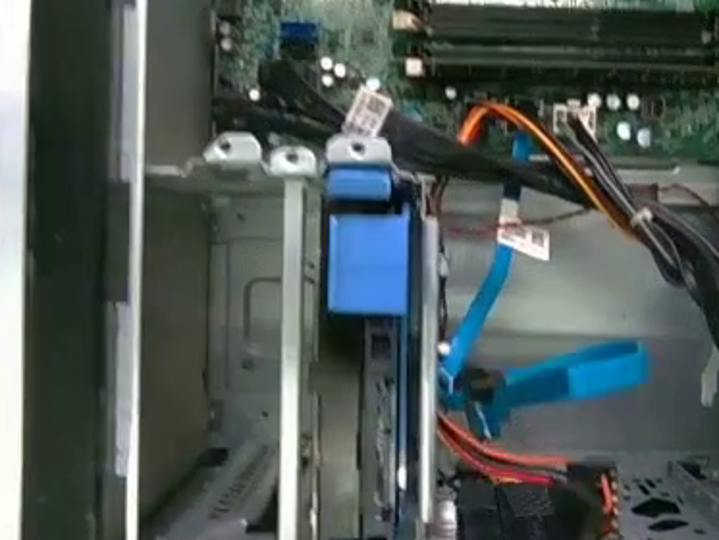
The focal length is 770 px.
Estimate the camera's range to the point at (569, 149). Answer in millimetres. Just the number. 302
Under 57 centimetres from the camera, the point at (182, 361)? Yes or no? yes
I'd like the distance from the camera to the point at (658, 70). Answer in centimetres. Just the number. 32.5
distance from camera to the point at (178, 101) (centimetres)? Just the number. 29.4
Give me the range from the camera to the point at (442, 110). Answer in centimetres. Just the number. 34.6
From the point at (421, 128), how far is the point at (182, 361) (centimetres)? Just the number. 13.9
